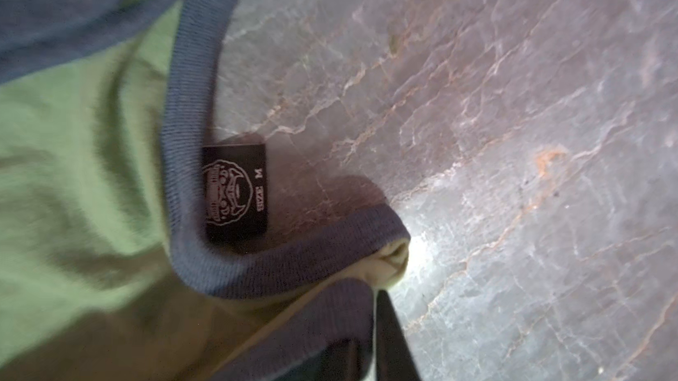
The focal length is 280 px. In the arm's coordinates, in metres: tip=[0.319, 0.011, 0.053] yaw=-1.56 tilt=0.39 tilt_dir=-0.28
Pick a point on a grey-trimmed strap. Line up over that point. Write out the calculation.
Grey-trimmed strap: pixel (349, 312)
Going straight down, the gripper lands at: (359, 309)
Error right in the image ≈ -0.005 m
Error up in the image ≈ 0.006 m
Image right, in the arm's axes = (cos(yaw), sin(yaw)) = (cos(-1.56), sin(-1.56)) = (0.011, -1.000)
Image up, in the arm's axes = (-sin(yaw), cos(yaw)) = (1.000, 0.011)
Move = error right × image right + error up × image up = -0.005 × (0.011, -1.000) + 0.006 × (1.000, 0.011) = (0.006, 0.005) m
Goal = tip + move = (0.319, 0.011) + (0.006, 0.005) = (0.325, 0.016) m
Length of the move = √(0.006² + 0.005²) = 0.008 m
Already lined up (within 0.02 m)? 0.008 < 0.02, so yes
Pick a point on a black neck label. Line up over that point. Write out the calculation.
Black neck label: pixel (235, 193)
Going straight down, the gripper lands at: (359, 309)
Error right in the image ≈ -0.052 m
Error up in the image ≈ 0.031 m
Image right, in the arm's axes = (cos(yaw), sin(yaw)) = (cos(-1.56), sin(-1.56)) = (0.011, -1.000)
Image up, in the arm's axes = (-sin(yaw), cos(yaw)) = (1.000, 0.011)
Move = error right × image right + error up × image up = -0.052 × (0.011, -1.000) + 0.031 × (1.000, 0.011) = (0.030, 0.052) m
Goal = tip + move = (0.319, 0.011) + (0.030, 0.052) = (0.349, 0.063) m
Length of the move = √(0.030² + 0.052²) = 0.060 m
Already lined up (within 0.02 m)? 0.060 ≥ 0.02, so no
